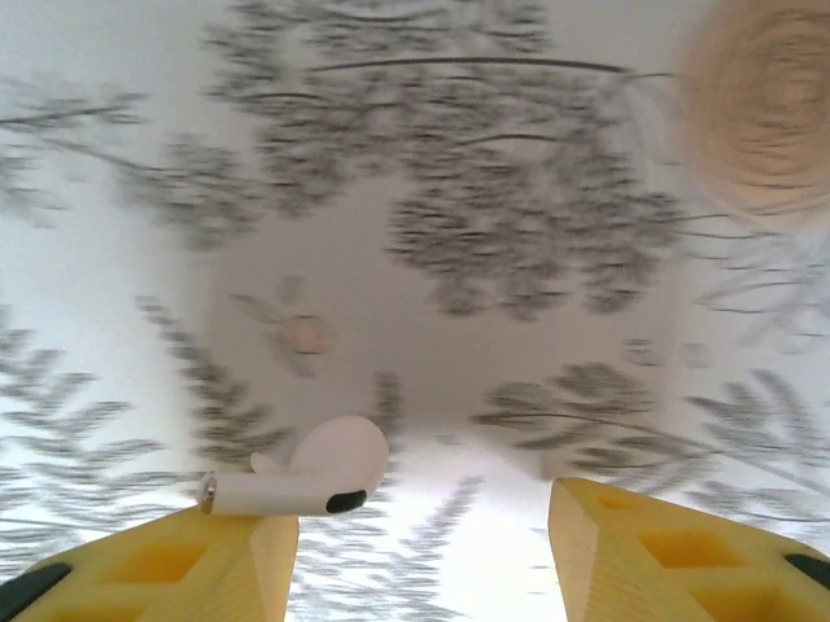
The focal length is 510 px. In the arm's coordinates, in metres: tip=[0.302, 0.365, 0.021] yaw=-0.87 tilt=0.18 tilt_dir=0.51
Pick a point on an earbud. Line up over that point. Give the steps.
Earbud: at (301, 476)
Where the gripper would land: (423, 481)
Gap right in the image ≈ -0.020 m
Gap up in the image ≈ 0.013 m
Image right, in the arm's axes = (cos(yaw), sin(yaw)) = (cos(-0.87), sin(-0.87)) = (0.645, -0.764)
Image up, in the arm's axes = (-sin(yaw), cos(yaw)) = (0.764, 0.645)
Move = gap right × image right + gap up × image up = -0.020 × (0.645, -0.764) + 0.013 × (0.764, 0.645) = (-0.003, 0.024) m
New position = tip + move = (0.302, 0.365) + (-0.003, 0.024) = (0.299, 0.389) m
Distance to move = √((-0.003)² + 0.024²) = 0.024 m
Lined up before the move (within 0.02 m)? 0.024 ≥ 0.02, so no
